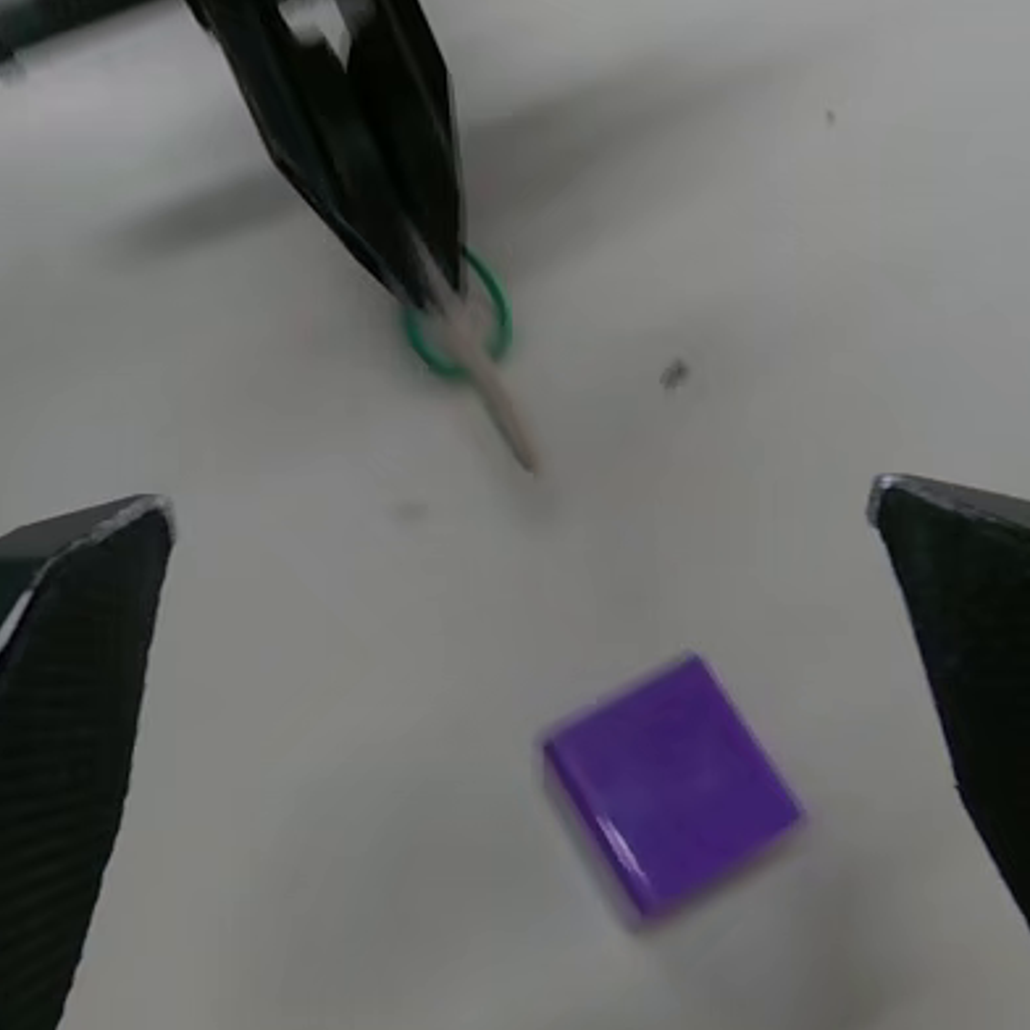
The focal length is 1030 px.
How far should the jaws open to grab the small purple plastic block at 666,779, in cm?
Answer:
Roughly 3 centimetres.
